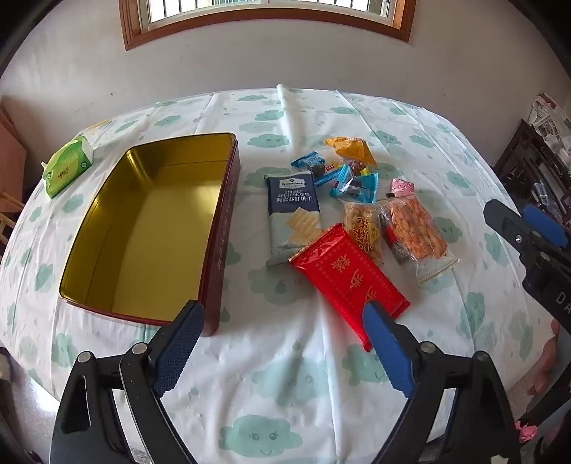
Would the blue cracker pack near (292,198) make it through a 22 mm-wide passage?
1. Yes
2. No
Answer: 2
In this picture, how far from the camera is the blue cracker pack near (292,198)?
1. 237 mm
2. 363 mm
3. 101 mm
4. 154 mm
Answer: 1
